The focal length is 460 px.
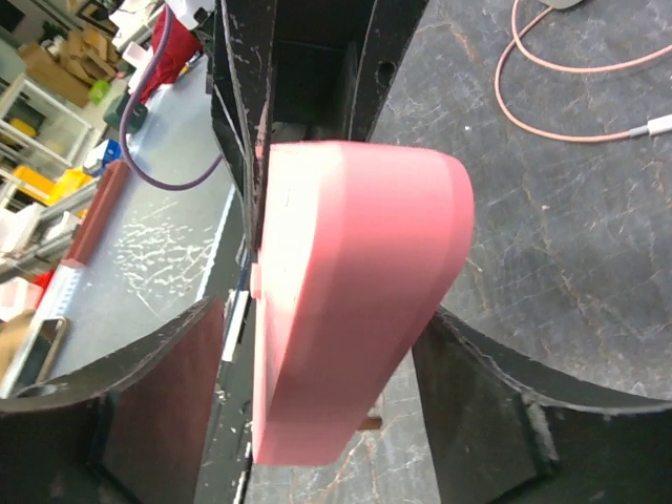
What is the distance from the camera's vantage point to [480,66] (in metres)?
0.391

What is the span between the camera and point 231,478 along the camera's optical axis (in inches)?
13.25

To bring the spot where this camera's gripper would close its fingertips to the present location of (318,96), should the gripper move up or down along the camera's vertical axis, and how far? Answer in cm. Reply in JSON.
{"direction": "up", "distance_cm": 8.2}

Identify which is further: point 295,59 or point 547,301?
point 547,301

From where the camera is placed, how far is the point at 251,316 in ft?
1.345

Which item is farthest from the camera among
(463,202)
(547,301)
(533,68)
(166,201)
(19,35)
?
(19,35)

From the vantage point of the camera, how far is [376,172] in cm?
8.0

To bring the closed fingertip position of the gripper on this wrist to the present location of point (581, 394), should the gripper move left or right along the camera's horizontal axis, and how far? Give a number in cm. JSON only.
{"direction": "right", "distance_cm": 4.5}

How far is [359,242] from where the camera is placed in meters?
0.079

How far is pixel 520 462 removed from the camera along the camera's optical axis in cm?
6.9

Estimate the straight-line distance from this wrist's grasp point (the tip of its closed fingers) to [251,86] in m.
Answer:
0.087

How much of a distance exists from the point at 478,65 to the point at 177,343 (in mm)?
380

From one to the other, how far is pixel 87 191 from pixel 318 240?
35.04 inches

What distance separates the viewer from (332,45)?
7.05 inches

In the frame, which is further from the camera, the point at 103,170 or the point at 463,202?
the point at 103,170

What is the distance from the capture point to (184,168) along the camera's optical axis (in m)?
0.662

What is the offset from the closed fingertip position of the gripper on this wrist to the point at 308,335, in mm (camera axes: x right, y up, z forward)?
(1, -1, -53)

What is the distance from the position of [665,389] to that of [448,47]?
13.34 inches

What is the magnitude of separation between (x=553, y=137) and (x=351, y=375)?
273 mm

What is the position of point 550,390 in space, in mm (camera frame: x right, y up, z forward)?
(35, -23, 75)

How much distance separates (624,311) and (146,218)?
605 mm

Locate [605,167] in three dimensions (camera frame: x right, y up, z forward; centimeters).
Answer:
(16.4, 5.2, 28.2)

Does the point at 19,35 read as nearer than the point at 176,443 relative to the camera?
No

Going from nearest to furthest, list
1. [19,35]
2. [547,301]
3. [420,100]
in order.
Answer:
[547,301]
[420,100]
[19,35]

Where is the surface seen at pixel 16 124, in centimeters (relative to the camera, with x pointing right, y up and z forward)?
(-303.0, 120.8, 415.7)

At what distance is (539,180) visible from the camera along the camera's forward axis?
0.305 meters

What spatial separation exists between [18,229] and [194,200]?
579 millimetres
